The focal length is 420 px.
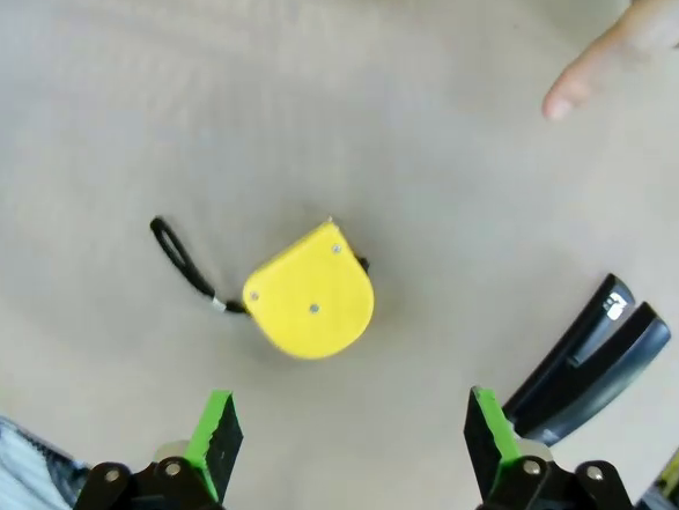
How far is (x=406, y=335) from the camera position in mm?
233

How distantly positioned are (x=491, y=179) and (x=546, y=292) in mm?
79

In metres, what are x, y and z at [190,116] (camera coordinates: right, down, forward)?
(-0.076, -0.071, 0.197)

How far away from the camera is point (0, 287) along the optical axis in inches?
8.14

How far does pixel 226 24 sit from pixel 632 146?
251 mm

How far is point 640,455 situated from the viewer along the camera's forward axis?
0.28 meters

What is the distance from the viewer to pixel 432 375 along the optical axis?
240 millimetres

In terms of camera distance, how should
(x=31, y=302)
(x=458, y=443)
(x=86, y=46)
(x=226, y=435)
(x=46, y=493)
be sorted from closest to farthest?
1. (x=226, y=435)
2. (x=86, y=46)
3. (x=31, y=302)
4. (x=458, y=443)
5. (x=46, y=493)

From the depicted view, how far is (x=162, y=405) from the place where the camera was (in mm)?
232

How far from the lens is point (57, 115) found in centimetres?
18.9

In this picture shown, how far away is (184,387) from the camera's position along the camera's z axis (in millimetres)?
230

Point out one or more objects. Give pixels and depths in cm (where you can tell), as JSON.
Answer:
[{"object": "tape measure", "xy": [310, 290], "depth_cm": 19.9}, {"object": "stapler", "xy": [582, 357]}, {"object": "black strap", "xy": [183, 261], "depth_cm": 21.0}]

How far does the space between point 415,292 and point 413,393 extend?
0.07m

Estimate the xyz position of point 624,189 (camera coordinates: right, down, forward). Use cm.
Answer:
(18.1, -4.4, 22.3)

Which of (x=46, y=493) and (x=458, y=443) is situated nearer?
(x=458, y=443)

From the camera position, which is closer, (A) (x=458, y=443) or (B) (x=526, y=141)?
(B) (x=526, y=141)

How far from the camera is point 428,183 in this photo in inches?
8.42

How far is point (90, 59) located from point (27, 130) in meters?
0.06
